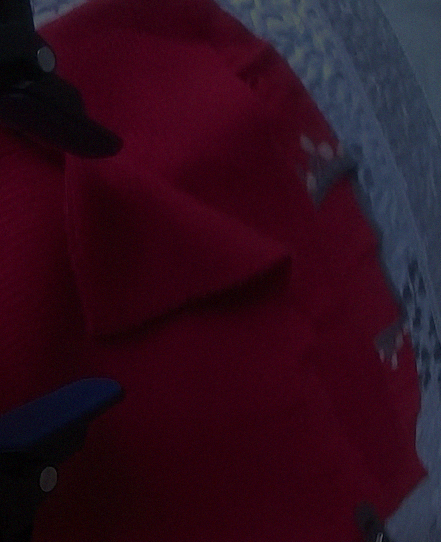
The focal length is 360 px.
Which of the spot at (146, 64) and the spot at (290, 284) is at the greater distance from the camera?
The spot at (290, 284), it's more distant.
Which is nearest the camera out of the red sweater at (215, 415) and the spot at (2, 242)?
The spot at (2, 242) is closest.
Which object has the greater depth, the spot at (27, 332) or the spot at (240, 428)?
the spot at (240, 428)
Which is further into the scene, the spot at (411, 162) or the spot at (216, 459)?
It's the spot at (411, 162).
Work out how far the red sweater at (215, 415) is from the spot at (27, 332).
Around 4.1 inches.
